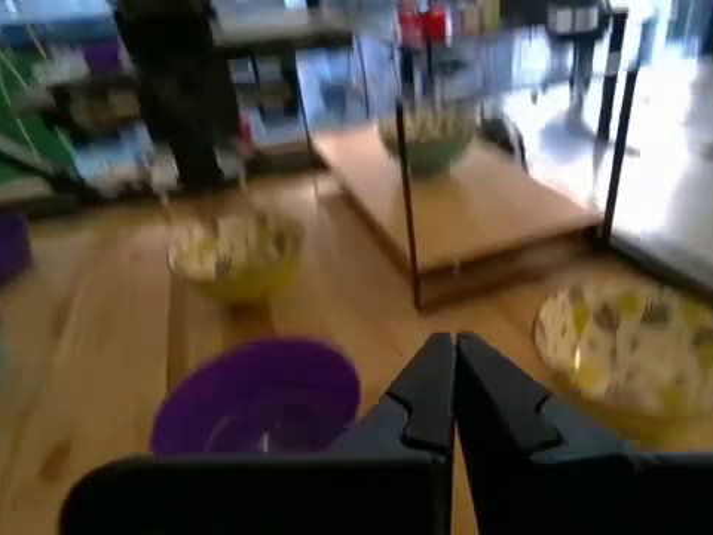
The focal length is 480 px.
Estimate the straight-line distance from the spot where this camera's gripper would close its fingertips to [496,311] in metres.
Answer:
0.309

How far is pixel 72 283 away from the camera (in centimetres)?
53.2

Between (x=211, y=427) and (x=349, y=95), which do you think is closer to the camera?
(x=211, y=427)

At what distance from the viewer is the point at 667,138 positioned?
2863 millimetres

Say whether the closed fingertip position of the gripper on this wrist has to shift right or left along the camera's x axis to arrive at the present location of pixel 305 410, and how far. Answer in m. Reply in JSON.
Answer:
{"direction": "left", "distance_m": 0.057}

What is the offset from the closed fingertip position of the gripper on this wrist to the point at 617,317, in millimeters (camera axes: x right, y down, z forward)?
(156, 15, 210)

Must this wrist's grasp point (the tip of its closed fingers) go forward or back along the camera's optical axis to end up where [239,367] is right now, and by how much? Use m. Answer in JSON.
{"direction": "forward", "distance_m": 0.227}

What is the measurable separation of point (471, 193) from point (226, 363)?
0.299 m

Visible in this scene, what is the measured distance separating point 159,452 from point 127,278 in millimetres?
296

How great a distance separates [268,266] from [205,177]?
0.360 meters

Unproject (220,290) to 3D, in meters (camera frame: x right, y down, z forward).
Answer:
(-0.108, 0.019, 0.410)

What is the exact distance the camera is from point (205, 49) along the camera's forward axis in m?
0.416

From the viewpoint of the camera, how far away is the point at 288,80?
17.40 inches

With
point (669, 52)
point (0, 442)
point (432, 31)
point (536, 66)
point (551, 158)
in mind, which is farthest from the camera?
point (669, 52)

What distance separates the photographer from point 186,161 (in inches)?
28.00

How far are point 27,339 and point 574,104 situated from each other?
152.75 inches

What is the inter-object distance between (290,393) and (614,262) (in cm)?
31.5

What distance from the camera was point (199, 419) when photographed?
31.7 centimetres

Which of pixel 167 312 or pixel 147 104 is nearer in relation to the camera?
pixel 147 104

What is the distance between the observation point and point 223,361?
12.99 inches

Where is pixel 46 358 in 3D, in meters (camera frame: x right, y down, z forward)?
(-0.253, 0.075, 0.430)

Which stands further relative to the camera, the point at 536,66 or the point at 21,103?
the point at 536,66

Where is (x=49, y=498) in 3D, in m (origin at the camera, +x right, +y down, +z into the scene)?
(-0.182, 0.139, 0.313)

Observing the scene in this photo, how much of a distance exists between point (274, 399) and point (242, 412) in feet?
0.071

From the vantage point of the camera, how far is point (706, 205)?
2124 mm

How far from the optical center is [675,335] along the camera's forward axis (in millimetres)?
299

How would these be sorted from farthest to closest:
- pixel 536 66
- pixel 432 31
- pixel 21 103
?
1. pixel 536 66
2. pixel 432 31
3. pixel 21 103
